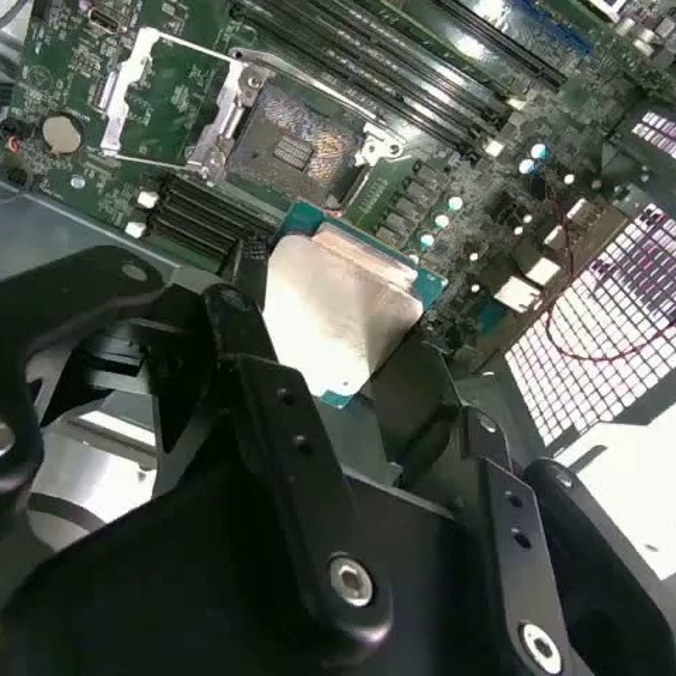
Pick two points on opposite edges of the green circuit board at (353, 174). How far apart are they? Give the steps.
Physical size ≈ 32.2 cm
Edge pixels: (23, 174), (600, 174)
Apparent size = 600 - 23 = 577 px
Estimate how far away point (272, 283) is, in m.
0.140
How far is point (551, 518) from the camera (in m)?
0.105
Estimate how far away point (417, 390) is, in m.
0.136
